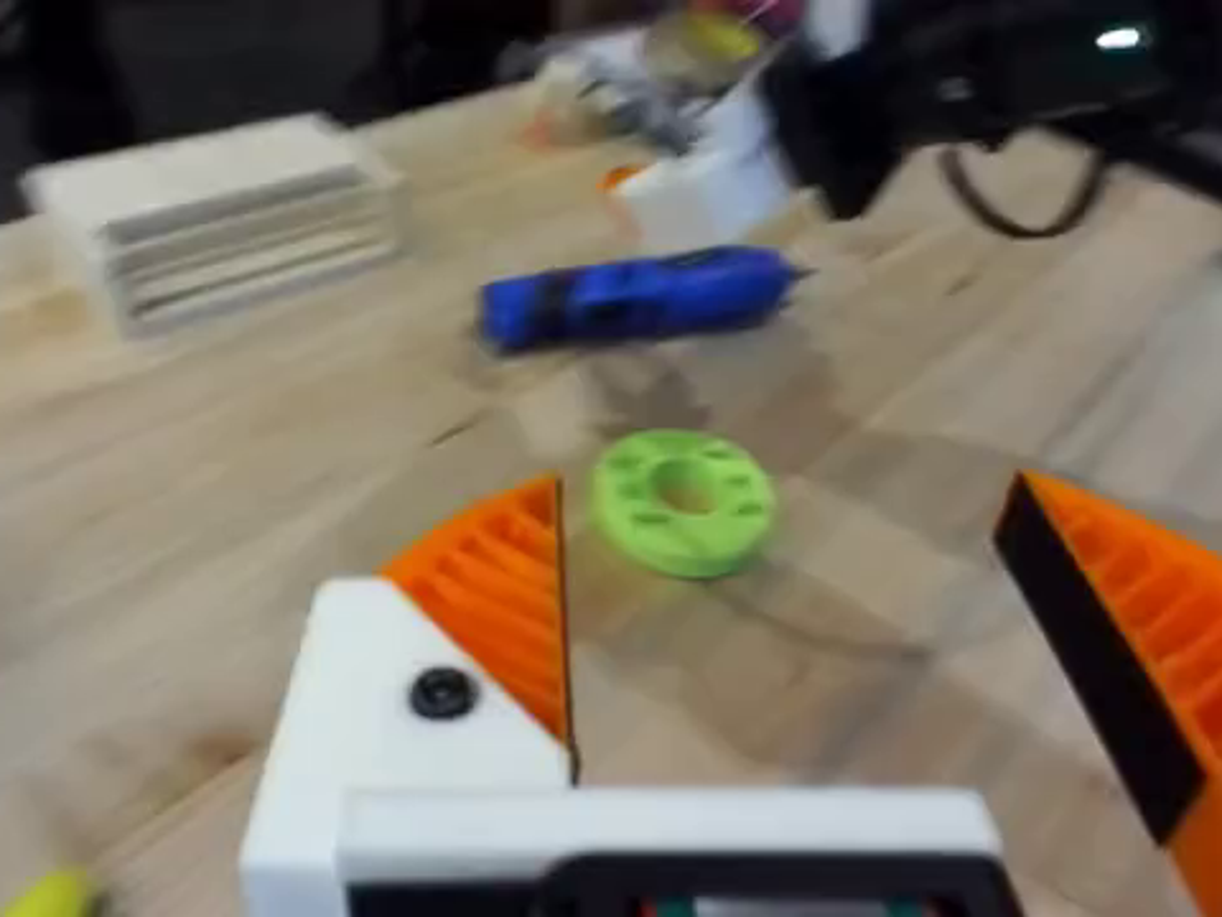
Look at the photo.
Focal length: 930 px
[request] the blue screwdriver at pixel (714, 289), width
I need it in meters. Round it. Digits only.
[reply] 0.04
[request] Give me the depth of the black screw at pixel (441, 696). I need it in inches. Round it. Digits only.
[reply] 5
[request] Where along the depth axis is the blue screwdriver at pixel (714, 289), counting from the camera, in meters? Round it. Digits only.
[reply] 0.55
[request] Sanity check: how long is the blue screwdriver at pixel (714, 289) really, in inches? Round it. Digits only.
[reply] 8
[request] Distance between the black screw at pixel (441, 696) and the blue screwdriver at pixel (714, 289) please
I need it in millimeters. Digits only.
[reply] 471
